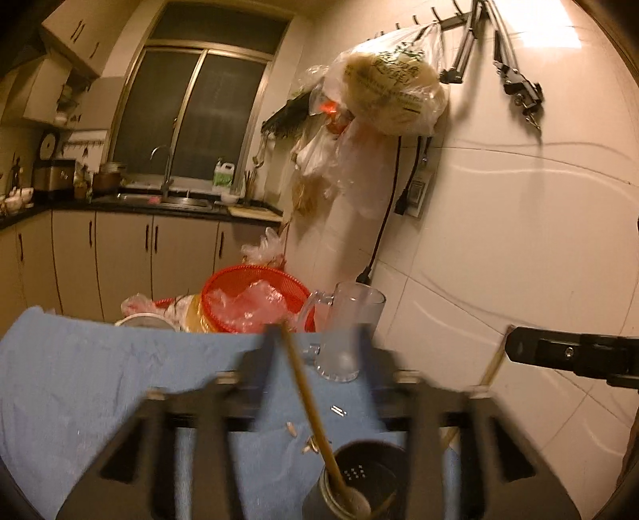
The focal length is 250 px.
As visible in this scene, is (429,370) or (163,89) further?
(163,89)

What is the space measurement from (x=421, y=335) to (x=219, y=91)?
1993 mm

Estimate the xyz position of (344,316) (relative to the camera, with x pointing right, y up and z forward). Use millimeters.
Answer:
(37, -70, 338)

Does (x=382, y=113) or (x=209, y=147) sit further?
(x=209, y=147)

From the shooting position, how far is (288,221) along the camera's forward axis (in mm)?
1220

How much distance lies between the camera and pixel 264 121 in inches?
61.23

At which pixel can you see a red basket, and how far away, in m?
(256, 298), 0.634 m

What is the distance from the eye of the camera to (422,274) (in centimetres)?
47.9

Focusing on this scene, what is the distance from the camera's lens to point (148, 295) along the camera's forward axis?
44.99 inches

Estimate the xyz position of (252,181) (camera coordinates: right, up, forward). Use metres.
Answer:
(-0.472, 0.618, 1.655)

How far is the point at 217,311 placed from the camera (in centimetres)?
57.1

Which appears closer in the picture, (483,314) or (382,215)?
(483,314)

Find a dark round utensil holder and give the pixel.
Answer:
(362, 480)

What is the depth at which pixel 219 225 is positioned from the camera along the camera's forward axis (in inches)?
46.97

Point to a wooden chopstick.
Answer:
(308, 400)

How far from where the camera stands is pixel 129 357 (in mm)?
266

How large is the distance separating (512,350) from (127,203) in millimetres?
1434

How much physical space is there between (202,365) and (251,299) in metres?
0.311

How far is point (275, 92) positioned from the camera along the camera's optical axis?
150.3 cm

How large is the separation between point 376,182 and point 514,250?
35.0 cm

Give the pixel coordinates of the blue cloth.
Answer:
(72, 384)
